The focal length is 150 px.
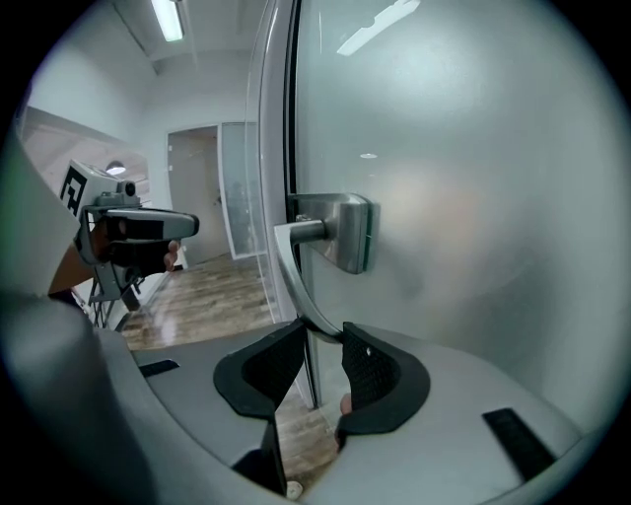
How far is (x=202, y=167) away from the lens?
6.041ft

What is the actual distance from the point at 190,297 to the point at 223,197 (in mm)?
1549

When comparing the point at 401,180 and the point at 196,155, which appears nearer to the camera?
the point at 401,180

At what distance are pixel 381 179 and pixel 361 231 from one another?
0.144 feet

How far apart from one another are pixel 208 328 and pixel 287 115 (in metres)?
1.700

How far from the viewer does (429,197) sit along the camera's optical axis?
0.228ft

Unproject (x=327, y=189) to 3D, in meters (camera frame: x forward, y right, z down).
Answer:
(0.160, 0.009, -0.069)

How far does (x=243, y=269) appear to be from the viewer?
208.4cm

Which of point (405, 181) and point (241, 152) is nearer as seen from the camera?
point (405, 181)

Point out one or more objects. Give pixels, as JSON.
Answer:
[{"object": "plate", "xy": [347, 234]}, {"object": "curved handle", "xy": [293, 269]}]

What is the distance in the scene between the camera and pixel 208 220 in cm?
216.4

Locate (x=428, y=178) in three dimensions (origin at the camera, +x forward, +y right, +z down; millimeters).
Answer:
(67, 60, -40)

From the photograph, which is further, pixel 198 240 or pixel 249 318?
pixel 198 240

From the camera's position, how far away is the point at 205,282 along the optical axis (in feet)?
5.849

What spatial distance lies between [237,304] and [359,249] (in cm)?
172.5

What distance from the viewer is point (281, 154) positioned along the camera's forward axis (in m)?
0.212

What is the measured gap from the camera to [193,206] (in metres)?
1.960

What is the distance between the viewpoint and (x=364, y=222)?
0.118 m
